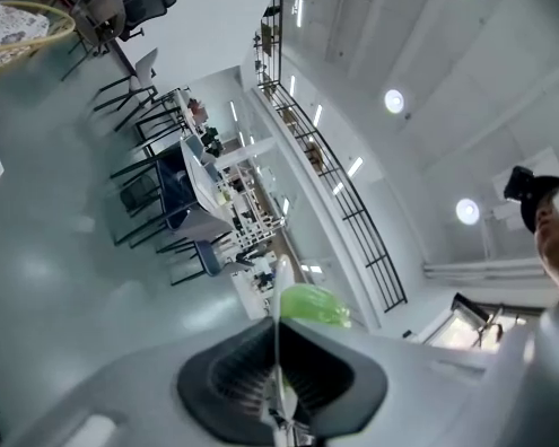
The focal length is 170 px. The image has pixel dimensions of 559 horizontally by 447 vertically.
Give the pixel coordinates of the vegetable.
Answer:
(314, 306)

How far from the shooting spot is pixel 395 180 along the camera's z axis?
4479mm

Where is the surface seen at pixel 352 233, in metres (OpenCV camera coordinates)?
(1.891, 0.234, 4.207)

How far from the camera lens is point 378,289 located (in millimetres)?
3866

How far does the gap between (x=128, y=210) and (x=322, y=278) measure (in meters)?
5.778

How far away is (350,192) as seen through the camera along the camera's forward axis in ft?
14.724

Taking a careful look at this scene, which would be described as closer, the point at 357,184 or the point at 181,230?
the point at 181,230

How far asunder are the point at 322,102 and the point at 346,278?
21.238 feet

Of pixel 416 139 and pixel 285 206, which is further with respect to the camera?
pixel 285 206

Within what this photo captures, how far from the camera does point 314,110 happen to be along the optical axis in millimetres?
6696

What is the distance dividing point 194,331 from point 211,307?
0.650m

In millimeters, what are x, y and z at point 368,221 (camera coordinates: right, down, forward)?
(2381, -65, 4288)

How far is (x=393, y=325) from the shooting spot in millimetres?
3174

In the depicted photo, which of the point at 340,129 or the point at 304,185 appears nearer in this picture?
the point at 304,185

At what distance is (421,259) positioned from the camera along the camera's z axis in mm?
4149

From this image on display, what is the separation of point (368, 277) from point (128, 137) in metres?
5.141

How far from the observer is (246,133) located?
6.806 meters

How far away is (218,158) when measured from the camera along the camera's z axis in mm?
4336
